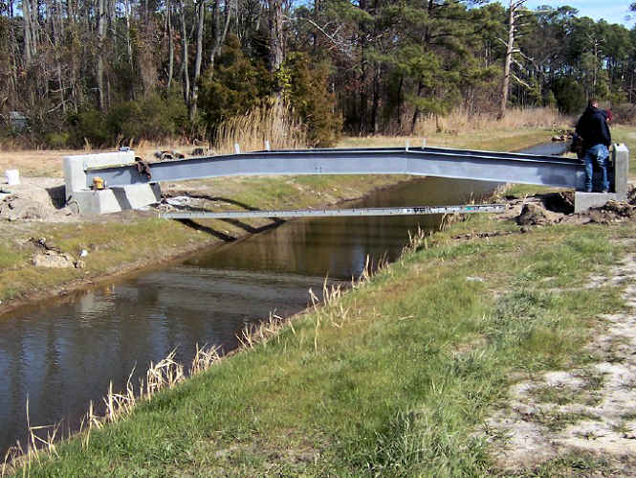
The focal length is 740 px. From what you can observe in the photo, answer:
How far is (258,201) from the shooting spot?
1949 cm

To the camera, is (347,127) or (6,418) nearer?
(6,418)

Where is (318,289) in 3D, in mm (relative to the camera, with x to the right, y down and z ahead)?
(0, 866, 12555)

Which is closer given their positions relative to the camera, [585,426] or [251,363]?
[585,426]

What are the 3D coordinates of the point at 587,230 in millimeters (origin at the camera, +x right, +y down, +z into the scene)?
(4251, -136, 11572)

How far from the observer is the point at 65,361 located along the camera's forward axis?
9.45 metres

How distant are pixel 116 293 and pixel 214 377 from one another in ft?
20.5

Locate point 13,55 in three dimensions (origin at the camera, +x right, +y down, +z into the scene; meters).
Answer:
(-12.87, -7.77, 31.14)

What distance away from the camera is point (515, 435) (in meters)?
5.19

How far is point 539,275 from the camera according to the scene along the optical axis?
920 cm

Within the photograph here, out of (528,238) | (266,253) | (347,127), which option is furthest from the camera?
(347,127)

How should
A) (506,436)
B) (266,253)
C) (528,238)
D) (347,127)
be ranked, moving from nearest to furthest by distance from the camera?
1. (506,436)
2. (528,238)
3. (266,253)
4. (347,127)

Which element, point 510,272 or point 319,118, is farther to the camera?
point 319,118

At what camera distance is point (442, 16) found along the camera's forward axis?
38.7m

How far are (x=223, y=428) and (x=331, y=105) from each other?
910 inches

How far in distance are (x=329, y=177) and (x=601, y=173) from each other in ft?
37.9

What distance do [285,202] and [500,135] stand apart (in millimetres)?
20996

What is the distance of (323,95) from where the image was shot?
27265 millimetres

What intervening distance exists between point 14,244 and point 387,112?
27593 mm

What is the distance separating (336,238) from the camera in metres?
17.2

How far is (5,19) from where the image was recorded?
133ft

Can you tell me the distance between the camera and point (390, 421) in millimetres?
5334

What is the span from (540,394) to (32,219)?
39.3 ft
